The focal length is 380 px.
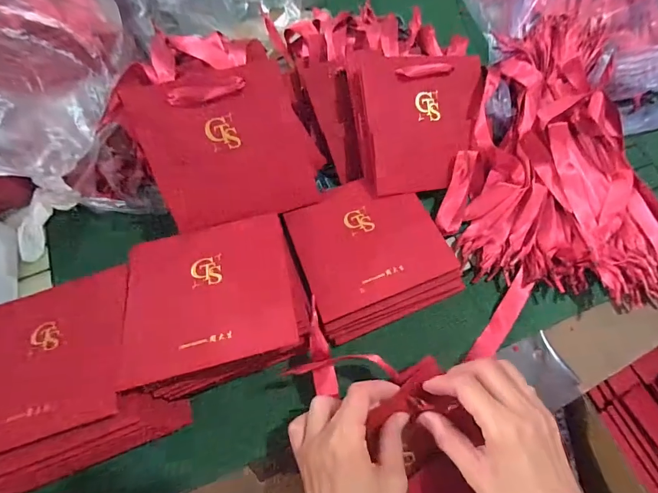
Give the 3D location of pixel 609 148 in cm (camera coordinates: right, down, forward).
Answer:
(29.1, -10.1, 36.4)

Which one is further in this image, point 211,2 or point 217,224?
point 211,2

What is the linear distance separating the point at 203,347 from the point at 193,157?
17.4cm

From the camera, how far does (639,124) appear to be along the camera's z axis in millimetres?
401

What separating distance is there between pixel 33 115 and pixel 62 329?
181 mm

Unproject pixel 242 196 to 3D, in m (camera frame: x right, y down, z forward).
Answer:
(-0.084, -0.050, 0.385)

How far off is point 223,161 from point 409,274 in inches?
8.20

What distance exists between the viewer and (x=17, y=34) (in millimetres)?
323

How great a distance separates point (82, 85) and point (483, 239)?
39.3cm

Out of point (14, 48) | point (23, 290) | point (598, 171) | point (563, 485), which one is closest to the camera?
point (563, 485)

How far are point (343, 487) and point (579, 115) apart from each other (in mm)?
409

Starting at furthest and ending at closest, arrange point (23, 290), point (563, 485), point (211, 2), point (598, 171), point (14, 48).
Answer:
point (211, 2)
point (23, 290)
point (598, 171)
point (14, 48)
point (563, 485)

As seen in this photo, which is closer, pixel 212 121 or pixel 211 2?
pixel 212 121

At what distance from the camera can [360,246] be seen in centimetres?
37.6

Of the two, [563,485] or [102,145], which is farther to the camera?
[102,145]

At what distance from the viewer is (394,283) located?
35.1 centimetres

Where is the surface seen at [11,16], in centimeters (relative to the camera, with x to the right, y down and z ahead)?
(-24.6, -17.9, 32.2)

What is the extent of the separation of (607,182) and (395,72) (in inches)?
9.76

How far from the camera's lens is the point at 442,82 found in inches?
15.92

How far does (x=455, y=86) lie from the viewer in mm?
404

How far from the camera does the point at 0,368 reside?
0.340 m

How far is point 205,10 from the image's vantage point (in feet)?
1.662

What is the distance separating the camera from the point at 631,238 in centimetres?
34.0
